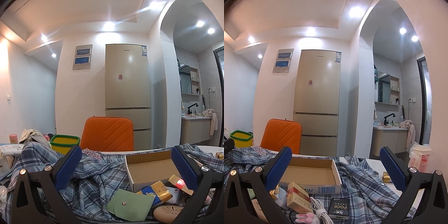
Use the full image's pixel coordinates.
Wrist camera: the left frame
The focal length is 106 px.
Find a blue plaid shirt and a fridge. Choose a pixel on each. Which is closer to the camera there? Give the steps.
Blue plaid shirt: at (98, 174), depth ≈ 29.8 cm
Fridge: at (128, 96), depth ≈ 115.6 cm
Compare the depths: 29.8 < 115.6
Closer: blue plaid shirt
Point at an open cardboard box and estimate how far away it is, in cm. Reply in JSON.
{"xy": [150, 169], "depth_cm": 35.1}
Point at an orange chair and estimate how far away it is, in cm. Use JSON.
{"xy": [107, 134], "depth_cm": 63.6}
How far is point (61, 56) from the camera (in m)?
1.479
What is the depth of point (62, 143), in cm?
43.3
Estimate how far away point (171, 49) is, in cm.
126.7
